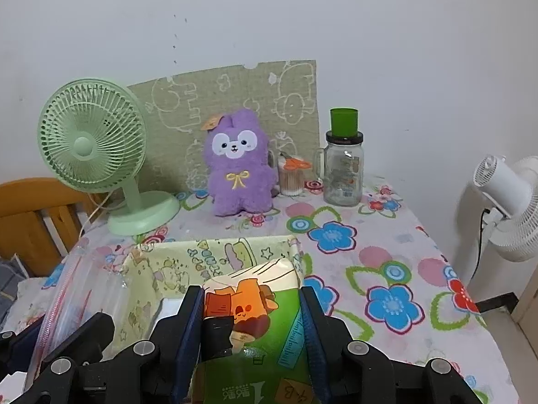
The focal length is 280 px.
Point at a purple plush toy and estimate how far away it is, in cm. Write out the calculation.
Location: (235, 149)
Endpoints: (208, 165), (267, 158)
Size in the image = sqrt((267 - 208)**2 + (165 - 158)**2) = 59 px
True size ~ 11.6 cm
Depth = focal length * true size / size in the image = 280 * 11.6 / 59 = 55.1 cm
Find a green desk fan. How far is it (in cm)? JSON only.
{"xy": [91, 122], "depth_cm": 38.7}
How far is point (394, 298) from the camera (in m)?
0.327
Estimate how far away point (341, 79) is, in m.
0.539
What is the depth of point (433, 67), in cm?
49.3
